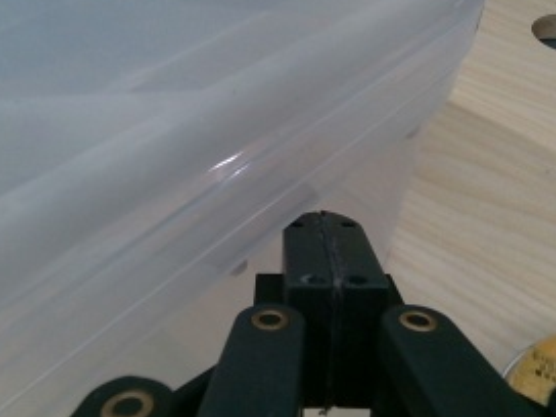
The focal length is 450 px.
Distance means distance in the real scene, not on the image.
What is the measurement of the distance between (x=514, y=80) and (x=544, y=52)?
0.039 metres

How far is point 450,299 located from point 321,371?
117 mm

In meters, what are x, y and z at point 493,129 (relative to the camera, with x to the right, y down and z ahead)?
(0.115, -0.042, 0.237)

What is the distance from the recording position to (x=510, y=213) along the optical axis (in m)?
0.203

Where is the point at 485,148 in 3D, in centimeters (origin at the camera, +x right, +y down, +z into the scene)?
(10.6, -3.1, 22.9)

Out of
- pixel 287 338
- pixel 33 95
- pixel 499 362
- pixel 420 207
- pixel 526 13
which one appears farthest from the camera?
pixel 526 13

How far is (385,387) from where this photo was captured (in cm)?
7.1

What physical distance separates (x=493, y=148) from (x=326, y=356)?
0.625ft

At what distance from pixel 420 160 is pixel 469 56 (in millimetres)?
101

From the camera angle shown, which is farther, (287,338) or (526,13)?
(526,13)

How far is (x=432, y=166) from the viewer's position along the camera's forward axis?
8.79 inches

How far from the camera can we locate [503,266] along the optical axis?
0.186 metres

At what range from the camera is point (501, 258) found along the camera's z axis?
0.188 metres

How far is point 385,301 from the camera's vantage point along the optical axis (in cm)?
7.7

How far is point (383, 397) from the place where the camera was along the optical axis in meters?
0.072

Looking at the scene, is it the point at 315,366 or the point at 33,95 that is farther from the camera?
the point at 33,95

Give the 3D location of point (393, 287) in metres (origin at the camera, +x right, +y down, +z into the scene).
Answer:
(0.022, 0.015, 0.083)

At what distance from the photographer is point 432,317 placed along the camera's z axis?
0.233 ft

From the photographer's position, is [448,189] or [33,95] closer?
[448,189]

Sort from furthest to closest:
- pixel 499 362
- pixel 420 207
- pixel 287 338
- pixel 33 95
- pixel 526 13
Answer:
pixel 526 13, pixel 33 95, pixel 420 207, pixel 499 362, pixel 287 338

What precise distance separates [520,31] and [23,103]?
12.16 inches

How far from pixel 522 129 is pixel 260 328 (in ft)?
0.725

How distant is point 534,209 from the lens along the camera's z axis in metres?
0.203
